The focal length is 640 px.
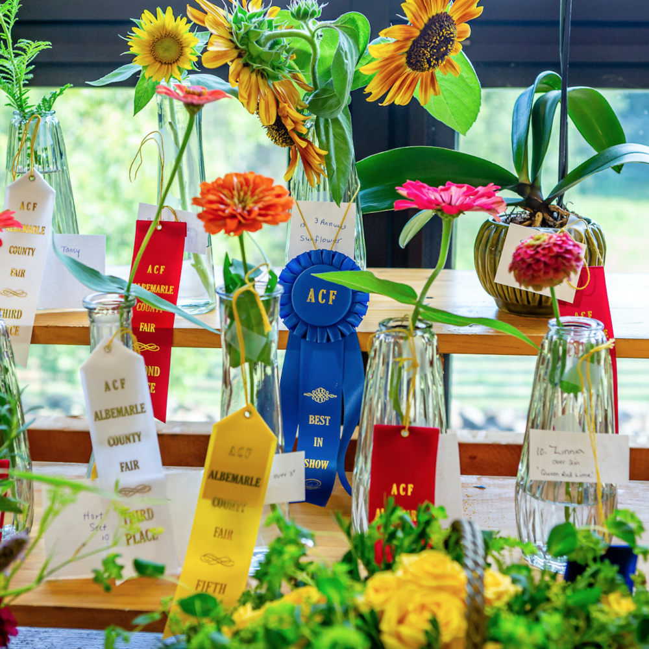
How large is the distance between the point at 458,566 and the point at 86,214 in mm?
1085

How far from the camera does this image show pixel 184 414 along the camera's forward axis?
1.35 meters

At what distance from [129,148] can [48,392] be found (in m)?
0.54

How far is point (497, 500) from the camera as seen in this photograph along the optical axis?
827 millimetres

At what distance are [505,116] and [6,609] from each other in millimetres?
1061

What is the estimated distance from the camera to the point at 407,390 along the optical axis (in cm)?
64

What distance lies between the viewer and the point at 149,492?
0.62 metres

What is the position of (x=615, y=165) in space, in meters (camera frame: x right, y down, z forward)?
(0.33, -0.18, 0.73)

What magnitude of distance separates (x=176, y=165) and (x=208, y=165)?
2.31 feet

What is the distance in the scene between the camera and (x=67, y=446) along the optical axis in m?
1.00

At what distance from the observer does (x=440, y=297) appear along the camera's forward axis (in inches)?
32.5

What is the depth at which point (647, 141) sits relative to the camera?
3.83 ft

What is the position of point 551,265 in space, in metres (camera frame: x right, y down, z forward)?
(0.20, -0.05, 0.56)

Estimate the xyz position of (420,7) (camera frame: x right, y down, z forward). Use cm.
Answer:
(10, -32, 65)

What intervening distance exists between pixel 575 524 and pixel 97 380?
0.49m

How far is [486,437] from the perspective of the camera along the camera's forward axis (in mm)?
985

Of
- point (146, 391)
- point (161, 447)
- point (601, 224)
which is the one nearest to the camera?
point (146, 391)

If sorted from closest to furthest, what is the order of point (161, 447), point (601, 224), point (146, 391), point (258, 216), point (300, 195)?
point (258, 216) → point (146, 391) → point (300, 195) → point (161, 447) → point (601, 224)

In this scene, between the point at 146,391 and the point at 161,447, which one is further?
the point at 161,447

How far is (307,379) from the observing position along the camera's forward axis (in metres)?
0.76

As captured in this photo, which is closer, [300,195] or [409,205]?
[409,205]

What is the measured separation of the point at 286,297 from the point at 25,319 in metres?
0.30

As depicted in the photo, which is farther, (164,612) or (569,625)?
(164,612)
